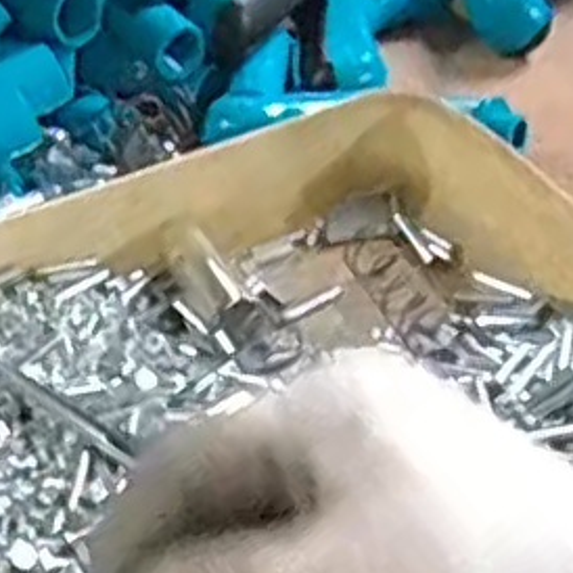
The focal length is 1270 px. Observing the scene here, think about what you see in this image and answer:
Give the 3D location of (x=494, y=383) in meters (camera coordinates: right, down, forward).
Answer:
(0.075, 0.035, 0.473)

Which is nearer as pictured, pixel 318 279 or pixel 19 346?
pixel 19 346

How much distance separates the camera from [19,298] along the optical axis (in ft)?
1.649

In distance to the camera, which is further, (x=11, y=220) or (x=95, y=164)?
(x=95, y=164)

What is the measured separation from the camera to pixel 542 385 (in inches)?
18.52

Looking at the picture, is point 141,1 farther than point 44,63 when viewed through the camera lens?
Yes

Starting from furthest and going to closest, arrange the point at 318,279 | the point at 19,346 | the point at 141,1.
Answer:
1. the point at 141,1
2. the point at 318,279
3. the point at 19,346

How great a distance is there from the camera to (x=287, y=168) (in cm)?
56.7

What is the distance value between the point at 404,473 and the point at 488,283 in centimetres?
28.6

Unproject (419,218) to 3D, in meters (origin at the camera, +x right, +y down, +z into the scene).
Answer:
(0.059, -0.031, 0.587)

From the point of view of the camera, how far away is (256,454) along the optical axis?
0.285 metres

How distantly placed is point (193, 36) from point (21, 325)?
0.191 m

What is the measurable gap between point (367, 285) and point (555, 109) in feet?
0.631

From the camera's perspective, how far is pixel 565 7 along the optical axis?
75.2cm

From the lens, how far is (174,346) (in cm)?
50.0

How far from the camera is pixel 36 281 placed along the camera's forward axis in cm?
51.5

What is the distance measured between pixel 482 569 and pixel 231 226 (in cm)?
31.5

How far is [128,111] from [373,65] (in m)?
0.134

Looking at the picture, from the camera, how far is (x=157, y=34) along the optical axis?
2.016 feet

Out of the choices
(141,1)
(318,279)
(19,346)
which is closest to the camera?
(19,346)

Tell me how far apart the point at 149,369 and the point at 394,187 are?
0.551 ft

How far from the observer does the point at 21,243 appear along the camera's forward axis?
1.652ft

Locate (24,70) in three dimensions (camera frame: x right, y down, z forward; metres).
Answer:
(-0.114, -0.094, 0.546)
